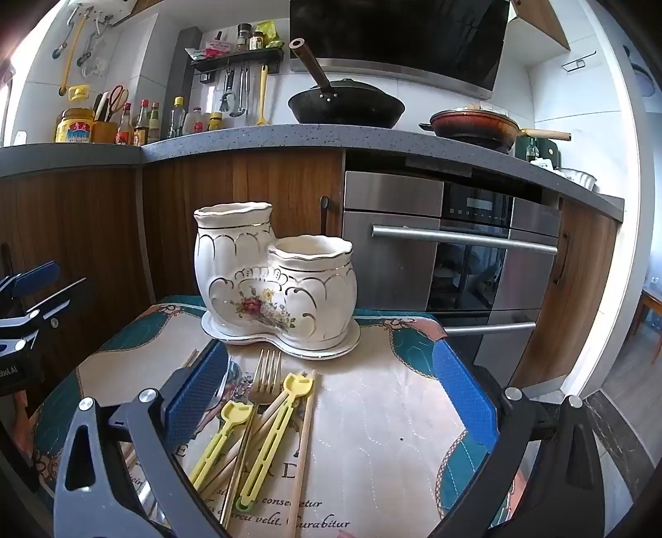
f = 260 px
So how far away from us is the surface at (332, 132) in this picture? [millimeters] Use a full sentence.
The z-distance from the camera to the surface at (332, 132) is 406 mm.

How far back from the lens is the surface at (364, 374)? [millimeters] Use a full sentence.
The surface at (364, 374) lies at roughly 238 mm from the camera.

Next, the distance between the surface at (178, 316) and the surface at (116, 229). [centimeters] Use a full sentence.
A straight line from the surface at (178, 316) to the surface at (116, 229) would be 30.9 cm long.

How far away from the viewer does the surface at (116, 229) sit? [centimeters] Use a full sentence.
Seen from the camera, the surface at (116, 229) lies at a depth of 40.6 cm.

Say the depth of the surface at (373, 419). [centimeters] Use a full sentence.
The camera sees the surface at (373, 419) at a depth of 18.3 cm.

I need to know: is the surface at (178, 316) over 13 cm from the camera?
yes

